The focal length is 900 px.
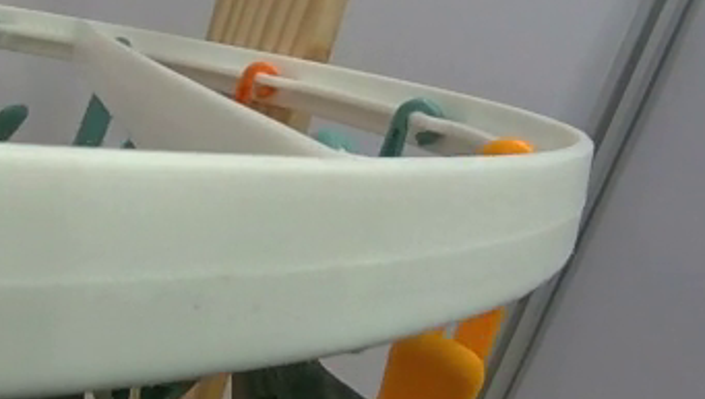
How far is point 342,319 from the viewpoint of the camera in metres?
0.10

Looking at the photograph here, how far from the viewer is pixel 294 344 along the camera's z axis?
96 mm

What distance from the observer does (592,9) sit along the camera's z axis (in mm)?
714

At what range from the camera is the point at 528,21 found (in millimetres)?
679

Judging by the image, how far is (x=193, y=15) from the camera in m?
0.50

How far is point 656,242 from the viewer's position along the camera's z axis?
77.1cm

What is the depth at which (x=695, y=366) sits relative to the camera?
0.75 meters

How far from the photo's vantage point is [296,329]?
96mm

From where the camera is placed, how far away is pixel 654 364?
2.525 feet

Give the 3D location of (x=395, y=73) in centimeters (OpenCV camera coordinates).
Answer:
(2.6, -8.5, 62.1)
